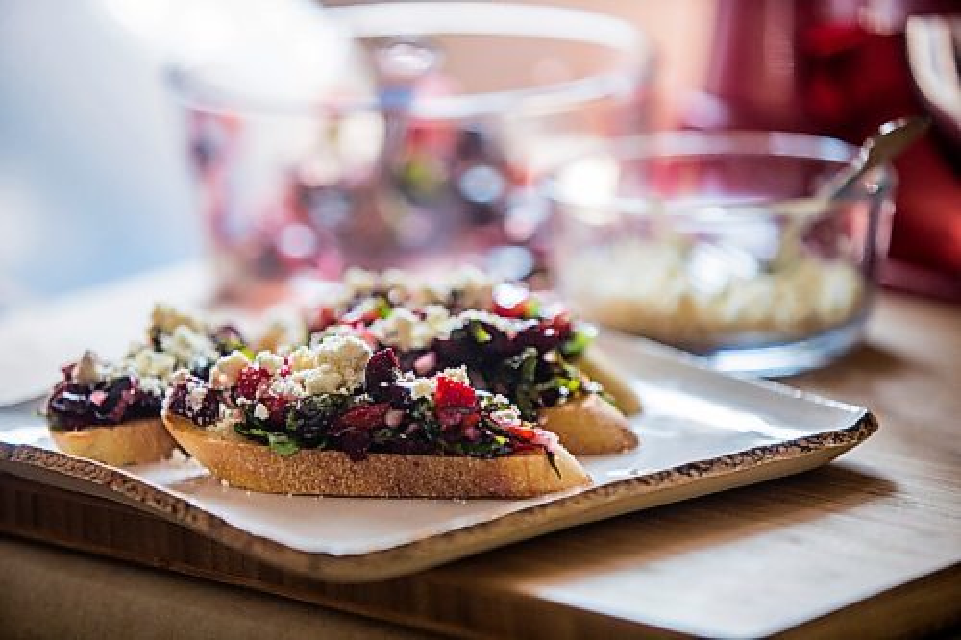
- Quick question, how long is the toasted baguette slice at column 371, row 471?
- 10.6 centimeters
- How long is the bruschetta slice at column 360, row 429 in reality?
- 10.5 centimeters
- How long is the glass bowl with crumbled cheese at column 721, row 246 in actual size?
- 9.9 centimeters
- In terms of depth, which comes first from the camera: the toasted baguette slice at column 371, row 471 or the glass bowl with crumbled cheese at column 721, row 246?
- The toasted baguette slice
- Tell me the distance from the viewpoint to the bruschetta slice at column 360, row 429.
- 69.0 centimeters
